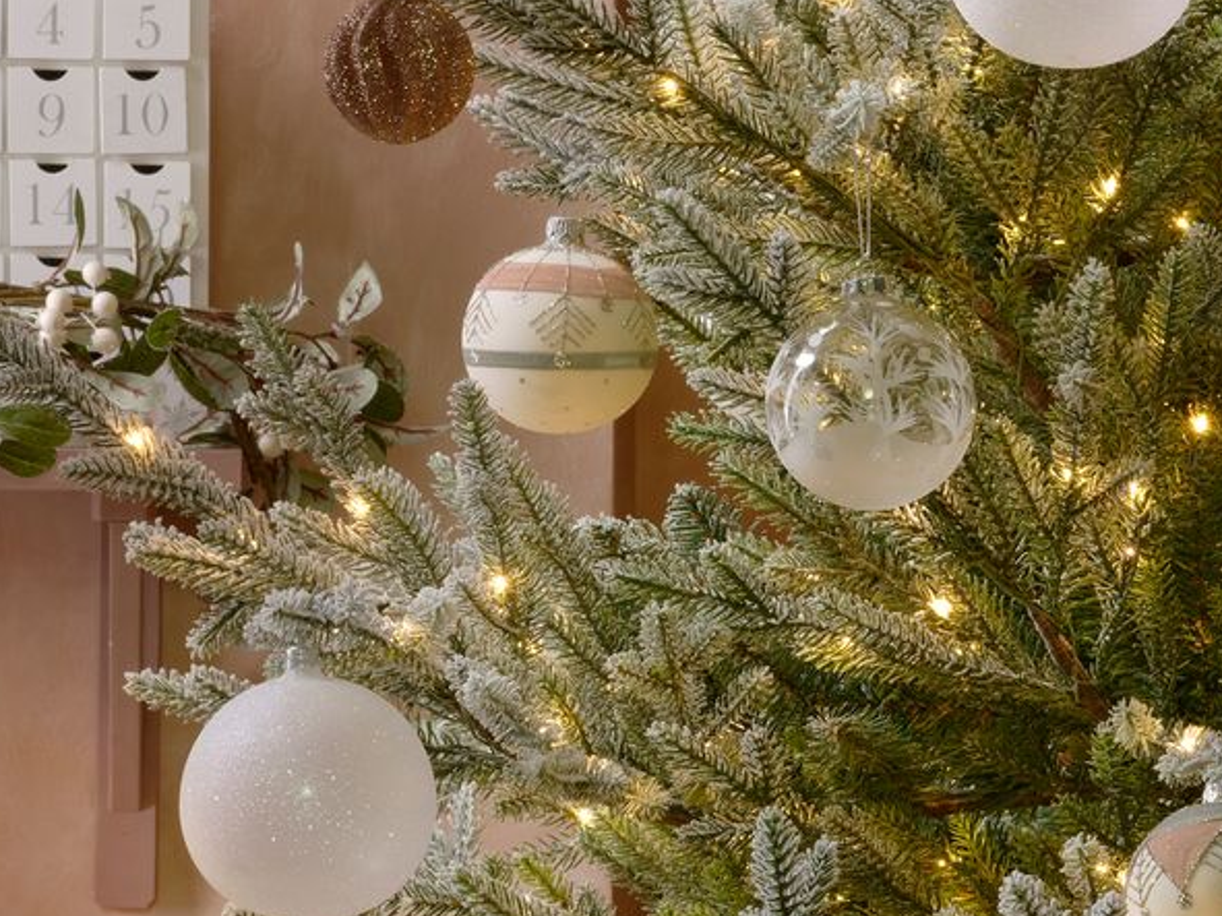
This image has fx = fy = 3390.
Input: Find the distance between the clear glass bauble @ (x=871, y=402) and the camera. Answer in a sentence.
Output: From the viewpoint of this photo, the clear glass bauble @ (x=871, y=402) is 132.6cm away.
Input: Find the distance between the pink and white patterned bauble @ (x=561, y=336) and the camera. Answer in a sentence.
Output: From the viewpoint of this photo, the pink and white patterned bauble @ (x=561, y=336) is 147.8cm away.
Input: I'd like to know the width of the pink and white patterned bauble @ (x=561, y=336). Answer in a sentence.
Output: The pink and white patterned bauble @ (x=561, y=336) is roughly 8.2cm across.
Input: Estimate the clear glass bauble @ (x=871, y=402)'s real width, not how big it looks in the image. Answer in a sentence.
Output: The real width of the clear glass bauble @ (x=871, y=402) is roughly 8.1cm.
